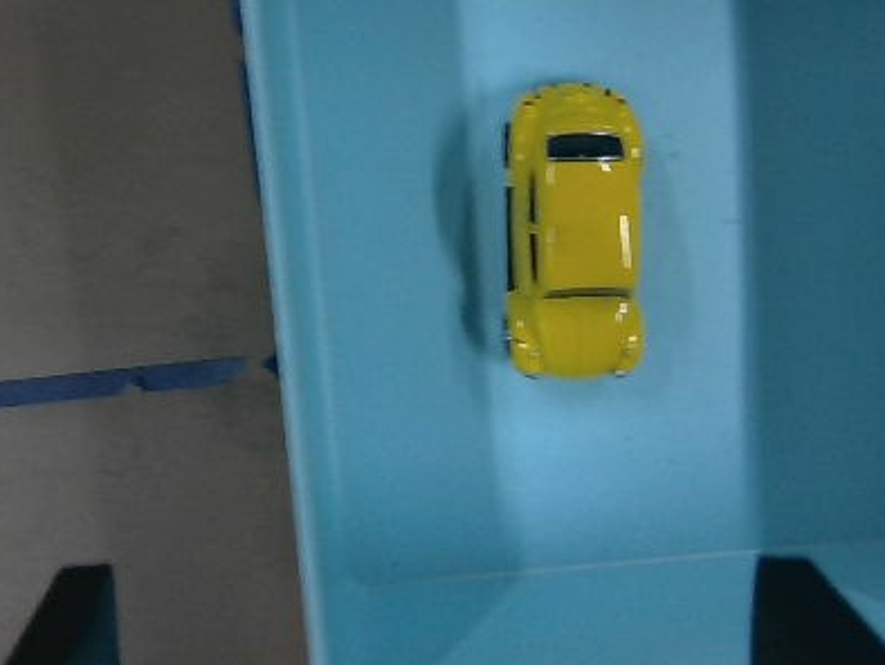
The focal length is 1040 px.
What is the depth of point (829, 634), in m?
0.122
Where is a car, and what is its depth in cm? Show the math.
Position in the image: (573, 133)
Endpoints: (573, 84), (573, 376)
Apparent size = 376 - 84 = 292 px
Physical size ≈ 10.3 cm
Distance from the camera = focal length * physical size / apparent size = 1040 * 10.3 / 292 = 36.7 cm
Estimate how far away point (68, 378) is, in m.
0.390
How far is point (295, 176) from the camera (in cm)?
37.1
